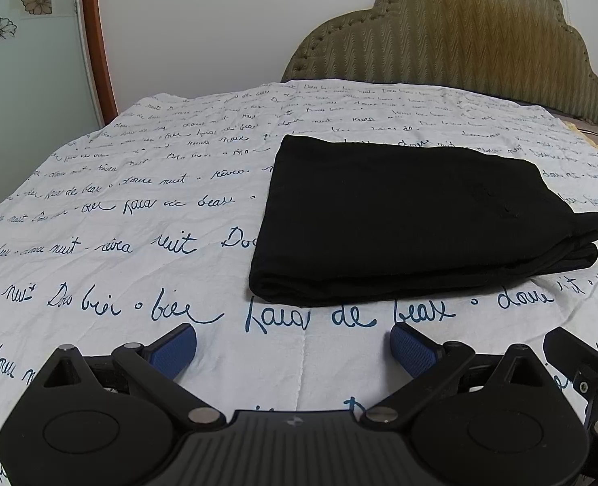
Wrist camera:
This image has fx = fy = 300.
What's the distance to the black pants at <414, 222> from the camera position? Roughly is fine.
approx. 18 centimeters
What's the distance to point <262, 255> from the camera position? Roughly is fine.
approx. 17 centimeters
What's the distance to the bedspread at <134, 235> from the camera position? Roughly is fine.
approx. 23 centimeters
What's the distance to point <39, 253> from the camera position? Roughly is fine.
approx. 21 centimeters
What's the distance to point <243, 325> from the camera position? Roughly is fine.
approx. 16 centimeters
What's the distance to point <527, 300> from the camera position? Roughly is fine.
approx. 15 centimeters
